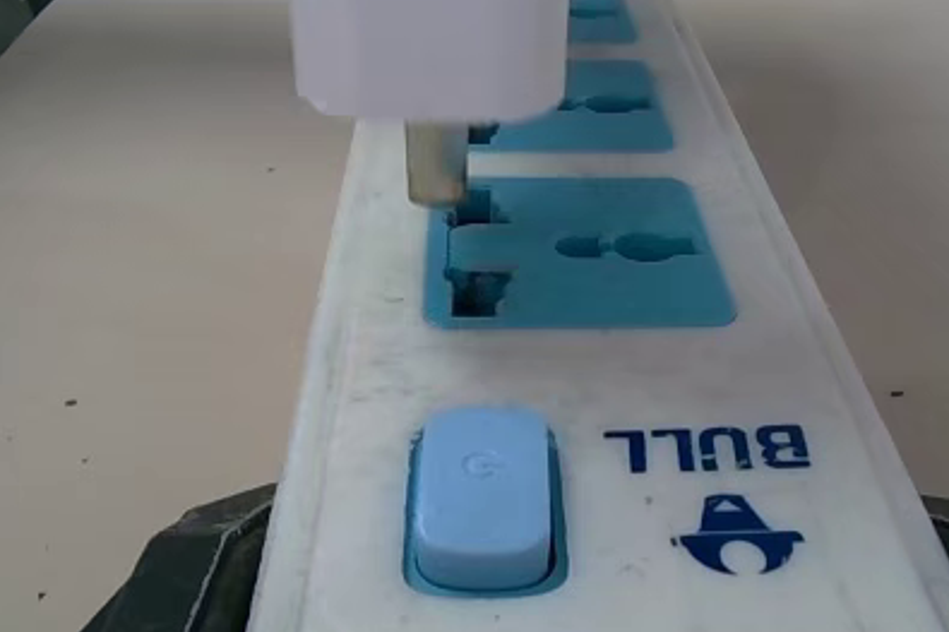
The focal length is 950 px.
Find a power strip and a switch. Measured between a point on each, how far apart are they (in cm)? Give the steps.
Power strip: pixel (582, 445), depth ≈ 7.8 cm
Switch: pixel (481, 496), depth ≈ 7.1 cm
Gap in the image plane ≈ 0.9 cm
Depth gap = 7.8 - 7.1 = 0.7 cm
Total distance = √(gap in the image plane² + depth gap²) = √(0.9² + 0.7²) = 1.1 cm
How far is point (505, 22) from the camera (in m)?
0.067
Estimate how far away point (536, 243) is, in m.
0.101
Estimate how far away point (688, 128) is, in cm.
12.7
